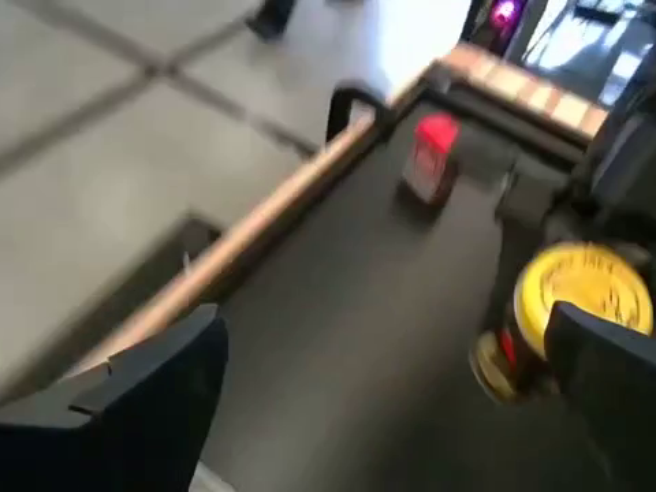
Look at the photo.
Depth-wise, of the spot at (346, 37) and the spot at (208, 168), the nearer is the spot at (208, 168).
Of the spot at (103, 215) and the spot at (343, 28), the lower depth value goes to the spot at (103, 215).
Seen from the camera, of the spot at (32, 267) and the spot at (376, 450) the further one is the spot at (32, 267).
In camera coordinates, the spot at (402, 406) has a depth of 0.4 m.
